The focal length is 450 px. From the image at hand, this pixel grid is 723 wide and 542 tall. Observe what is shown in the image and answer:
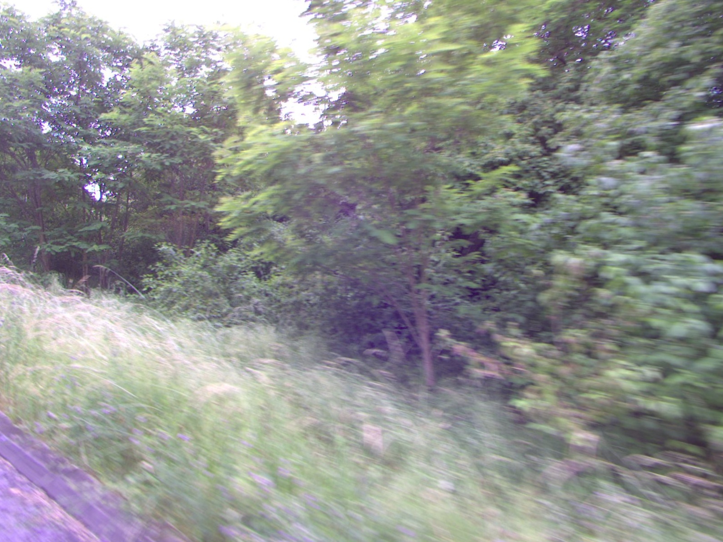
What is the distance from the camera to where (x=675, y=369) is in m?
2.62

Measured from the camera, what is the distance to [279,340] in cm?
613

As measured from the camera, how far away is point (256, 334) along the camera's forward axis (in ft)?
18.1

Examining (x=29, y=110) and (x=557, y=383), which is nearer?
(x=557, y=383)

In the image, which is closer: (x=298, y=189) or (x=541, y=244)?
(x=298, y=189)

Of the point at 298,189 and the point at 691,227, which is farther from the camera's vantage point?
the point at 298,189

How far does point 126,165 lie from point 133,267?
408 cm

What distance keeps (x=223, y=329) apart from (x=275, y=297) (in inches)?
92.1

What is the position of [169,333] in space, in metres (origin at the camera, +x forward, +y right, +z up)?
(5.41, -2.37, -0.74)

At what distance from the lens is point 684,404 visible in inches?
105

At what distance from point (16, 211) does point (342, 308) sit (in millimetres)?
8246

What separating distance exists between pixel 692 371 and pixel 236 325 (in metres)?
5.65

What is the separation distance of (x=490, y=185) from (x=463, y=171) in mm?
2157

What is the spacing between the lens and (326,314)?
7.47 metres

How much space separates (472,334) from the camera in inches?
242

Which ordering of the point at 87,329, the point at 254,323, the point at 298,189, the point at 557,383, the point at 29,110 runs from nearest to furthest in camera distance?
the point at 557,383
the point at 298,189
the point at 87,329
the point at 254,323
the point at 29,110

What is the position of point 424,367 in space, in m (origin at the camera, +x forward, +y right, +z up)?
(6.06, 0.85, -1.27)

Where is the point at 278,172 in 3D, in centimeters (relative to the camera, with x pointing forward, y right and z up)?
(391, -73, 82)

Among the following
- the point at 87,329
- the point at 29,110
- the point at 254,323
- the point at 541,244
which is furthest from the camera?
the point at 29,110

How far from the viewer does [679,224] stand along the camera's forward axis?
10.8 feet

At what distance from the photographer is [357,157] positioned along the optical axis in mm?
3503

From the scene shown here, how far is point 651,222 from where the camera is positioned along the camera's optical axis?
3316 mm

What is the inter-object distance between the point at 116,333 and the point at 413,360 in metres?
3.78
